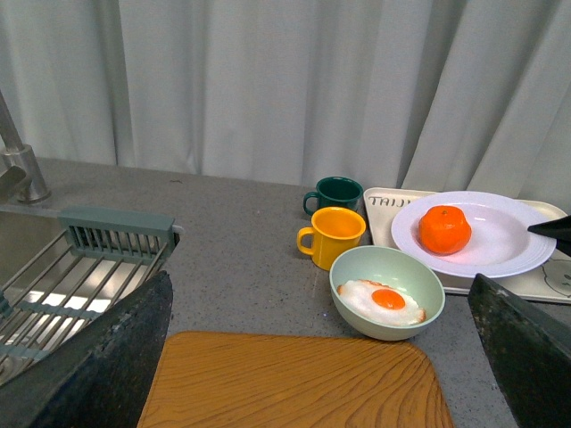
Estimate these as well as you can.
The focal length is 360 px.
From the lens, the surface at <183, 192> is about 68.8 centimeters away.
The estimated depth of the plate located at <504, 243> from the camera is 55.2 centimeters.
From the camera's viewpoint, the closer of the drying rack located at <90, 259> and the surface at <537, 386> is the surface at <537, 386>.
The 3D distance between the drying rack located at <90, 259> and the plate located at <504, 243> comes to 68.2 centimeters.
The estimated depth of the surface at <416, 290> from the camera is 44.5 centimeters.
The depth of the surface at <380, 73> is 58.0 centimeters.
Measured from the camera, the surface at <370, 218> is 62.8 centimeters away.
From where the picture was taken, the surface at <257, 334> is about 40.1 centimeters away.
